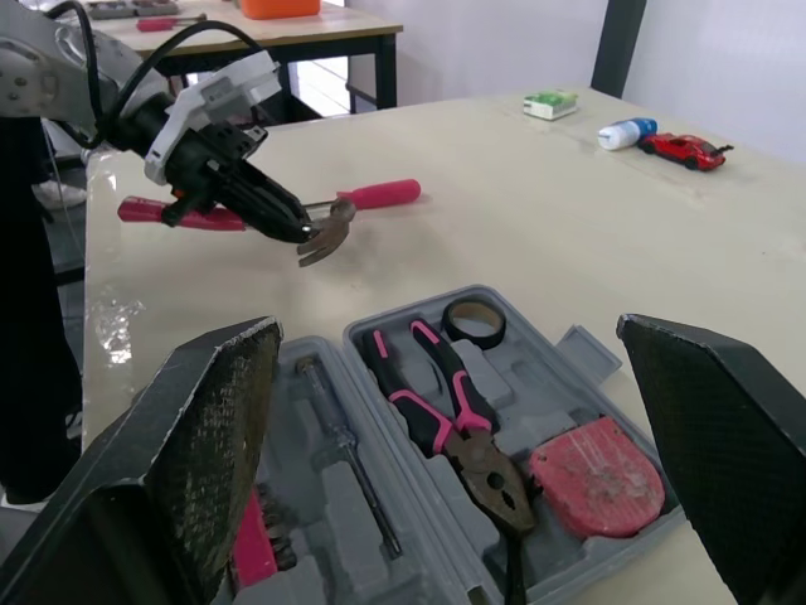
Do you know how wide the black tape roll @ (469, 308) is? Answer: about 0.043m
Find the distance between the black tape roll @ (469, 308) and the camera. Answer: about 0.353m
